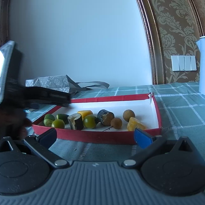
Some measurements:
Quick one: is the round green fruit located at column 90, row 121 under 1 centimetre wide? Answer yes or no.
no
